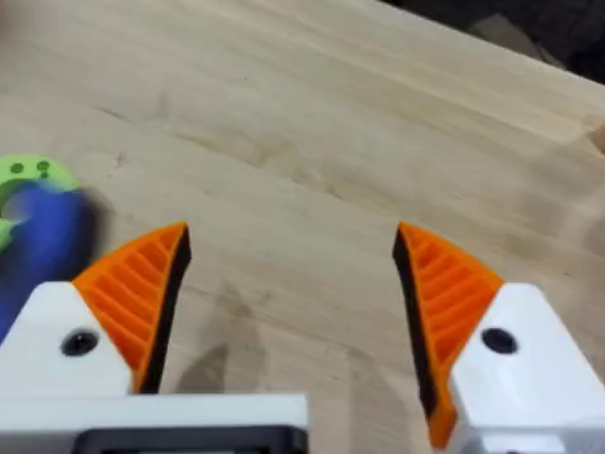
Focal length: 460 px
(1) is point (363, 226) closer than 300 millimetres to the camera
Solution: No
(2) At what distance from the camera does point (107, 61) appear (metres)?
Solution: 0.412 metres
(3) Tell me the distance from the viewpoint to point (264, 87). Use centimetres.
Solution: 44.2 centimetres
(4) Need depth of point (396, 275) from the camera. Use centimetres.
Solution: 43.5 centimetres
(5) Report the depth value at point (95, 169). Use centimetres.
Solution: 39.3 centimetres
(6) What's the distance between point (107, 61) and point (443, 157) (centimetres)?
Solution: 33.5 centimetres
